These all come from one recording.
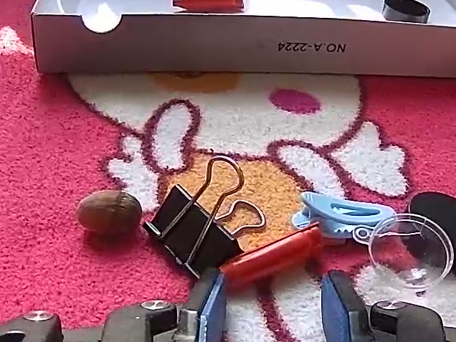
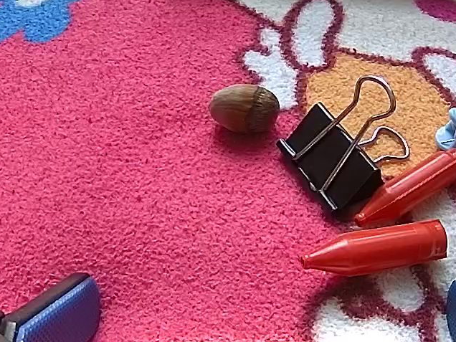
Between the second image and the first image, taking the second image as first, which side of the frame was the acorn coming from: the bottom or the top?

the top

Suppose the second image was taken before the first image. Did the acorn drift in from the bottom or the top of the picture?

the top

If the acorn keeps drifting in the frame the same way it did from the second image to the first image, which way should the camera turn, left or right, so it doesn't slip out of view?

left

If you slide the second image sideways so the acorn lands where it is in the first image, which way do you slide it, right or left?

left

